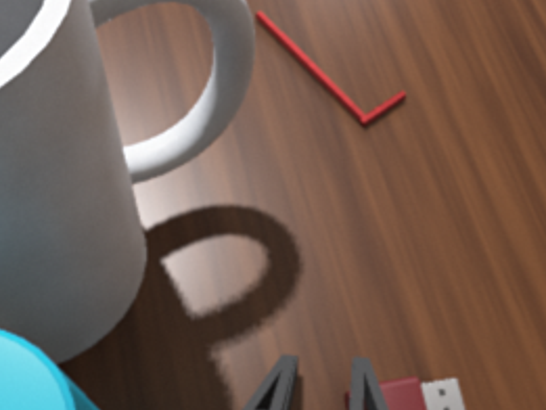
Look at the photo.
Between the point at (237, 155) and the hex key seen at (325, 80), how far is it? (Unit: millimetres)
around 45 mm
Between the plug seen at (419, 406) and the point at (381, 371), how far is it? (Unit: millimetres)
around 17 mm
Between the point at (47, 229) and the point at (289, 323), how far is it? (Unit: millimetres)
around 84 mm
Between the point at (193, 176) and the point at (367, 197), how far is it? (Unit: millimetres)
around 57 mm
If I'm looking through this camera, how far away is the hex key seen at (325, 80)? (Unit: millimetres)
around 220 mm
Say the depth of the plug seen at (419, 406). (Unit: millimetres)
around 161 mm
Along the viewing direction, how far away is the point at (237, 155)? (Unit: millimetres)
around 205 mm
